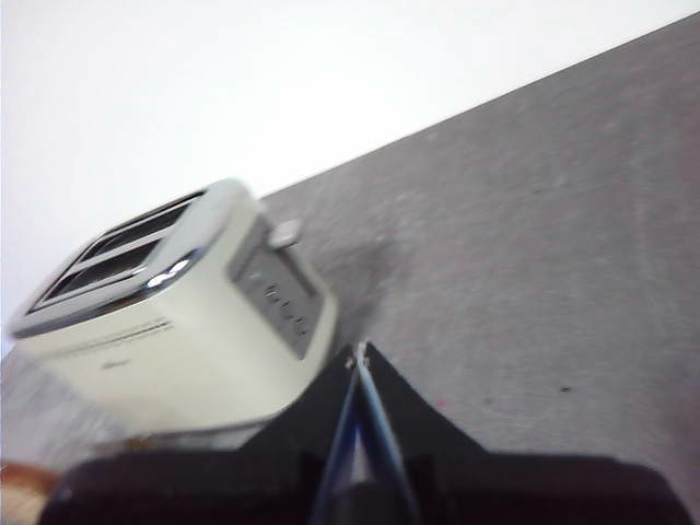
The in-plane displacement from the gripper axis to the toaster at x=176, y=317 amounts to 132 mm left and 95 mm down.
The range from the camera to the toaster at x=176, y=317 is 357 mm.
